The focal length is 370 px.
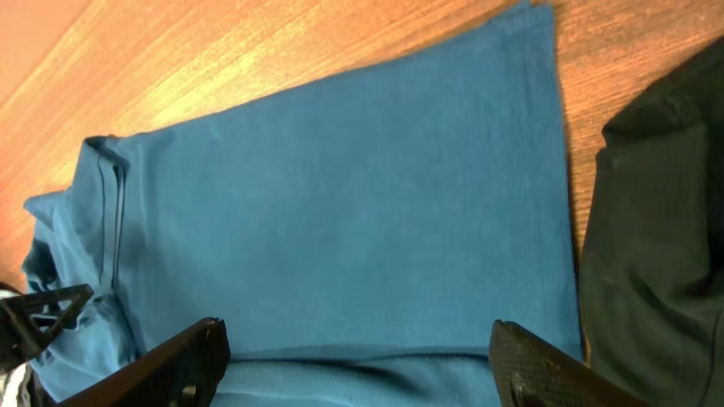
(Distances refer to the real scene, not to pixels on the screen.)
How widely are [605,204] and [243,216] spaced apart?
0.920 ft

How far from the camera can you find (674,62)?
0.19 metres

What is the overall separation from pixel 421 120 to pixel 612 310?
0.514 feet

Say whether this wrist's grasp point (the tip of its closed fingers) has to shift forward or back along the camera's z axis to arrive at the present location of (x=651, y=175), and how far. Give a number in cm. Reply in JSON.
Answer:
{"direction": "forward", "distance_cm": 7.3}

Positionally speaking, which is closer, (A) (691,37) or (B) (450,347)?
(A) (691,37)

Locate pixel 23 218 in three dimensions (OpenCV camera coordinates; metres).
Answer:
(-0.530, 0.026, 0.574)

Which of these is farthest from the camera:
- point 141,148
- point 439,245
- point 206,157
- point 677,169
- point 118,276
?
point 118,276

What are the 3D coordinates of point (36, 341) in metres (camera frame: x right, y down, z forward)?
(-0.318, 0.138, 0.360)

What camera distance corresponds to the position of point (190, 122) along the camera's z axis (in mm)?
363

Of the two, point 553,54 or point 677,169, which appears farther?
point 553,54

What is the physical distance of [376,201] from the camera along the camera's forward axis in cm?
27.5

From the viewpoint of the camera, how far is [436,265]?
0.846ft

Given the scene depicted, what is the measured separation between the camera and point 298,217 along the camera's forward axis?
31.2 cm

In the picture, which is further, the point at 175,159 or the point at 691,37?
the point at 175,159

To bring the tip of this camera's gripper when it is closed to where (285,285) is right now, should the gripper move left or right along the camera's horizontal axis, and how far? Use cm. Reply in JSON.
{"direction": "left", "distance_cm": 6.5}

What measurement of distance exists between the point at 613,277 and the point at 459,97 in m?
0.14

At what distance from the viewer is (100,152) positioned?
0.45m

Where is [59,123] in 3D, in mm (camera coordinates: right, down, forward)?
(-402, -105, 488)

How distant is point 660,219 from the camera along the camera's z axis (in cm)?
16.8

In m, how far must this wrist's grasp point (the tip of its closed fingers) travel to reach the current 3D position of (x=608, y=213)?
0.15

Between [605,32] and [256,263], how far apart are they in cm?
30.9

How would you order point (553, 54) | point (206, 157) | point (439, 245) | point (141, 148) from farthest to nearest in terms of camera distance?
point (141, 148)
point (206, 157)
point (439, 245)
point (553, 54)

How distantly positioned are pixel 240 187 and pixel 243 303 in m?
0.11

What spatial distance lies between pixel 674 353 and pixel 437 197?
0.15 metres

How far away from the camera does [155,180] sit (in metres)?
0.40

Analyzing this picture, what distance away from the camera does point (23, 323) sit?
0.36 metres

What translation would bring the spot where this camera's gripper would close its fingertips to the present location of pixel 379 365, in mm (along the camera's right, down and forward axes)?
(17, 93, 192)
